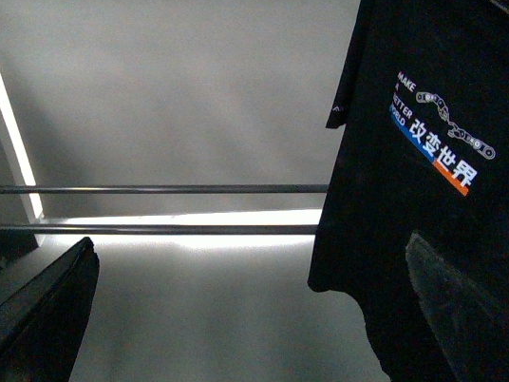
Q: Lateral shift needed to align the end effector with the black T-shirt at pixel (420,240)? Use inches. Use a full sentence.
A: For the fingers to line up with the black T-shirt at pixel (420,240), the hand should shift 1.8 in right.
